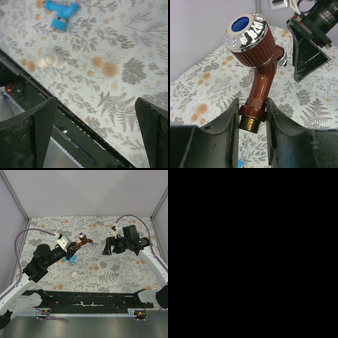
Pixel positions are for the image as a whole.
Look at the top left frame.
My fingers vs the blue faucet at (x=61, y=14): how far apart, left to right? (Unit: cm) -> 8.8cm left.
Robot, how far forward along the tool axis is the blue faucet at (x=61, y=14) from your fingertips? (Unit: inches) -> 11.2in.
